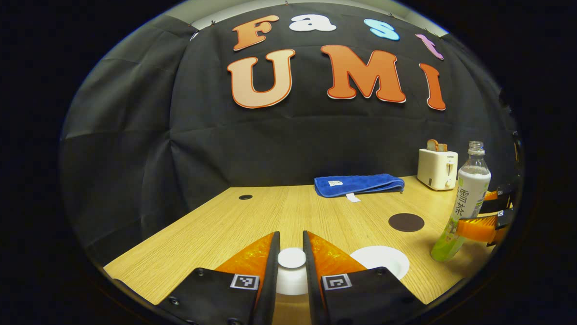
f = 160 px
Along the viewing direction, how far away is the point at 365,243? 0.239 metres
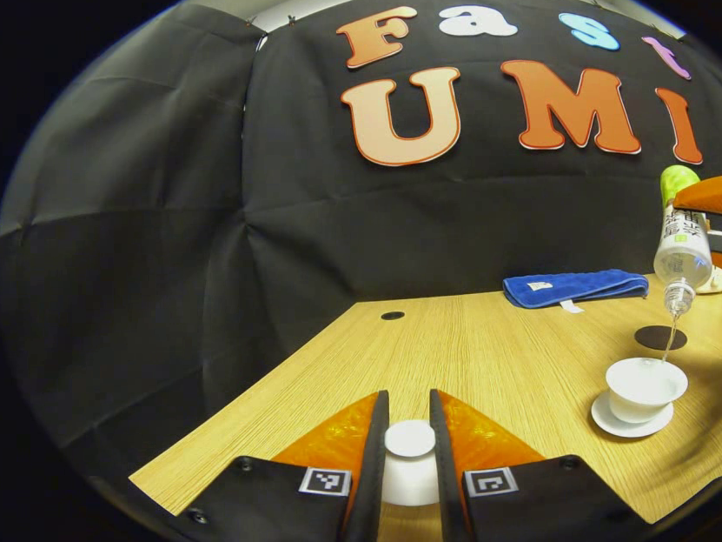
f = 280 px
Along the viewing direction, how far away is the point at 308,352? 0.485 metres
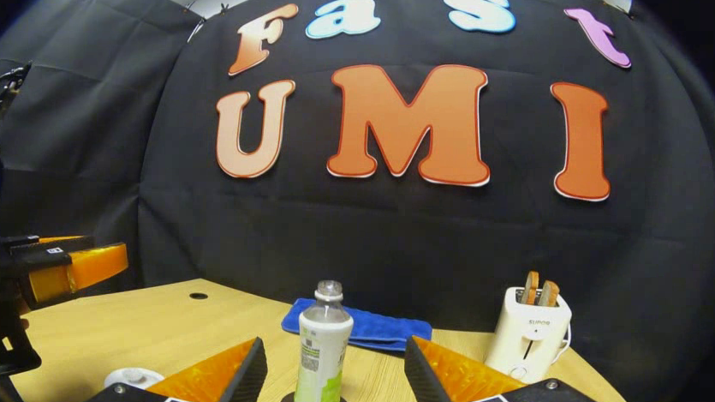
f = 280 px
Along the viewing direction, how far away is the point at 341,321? 0.225 metres
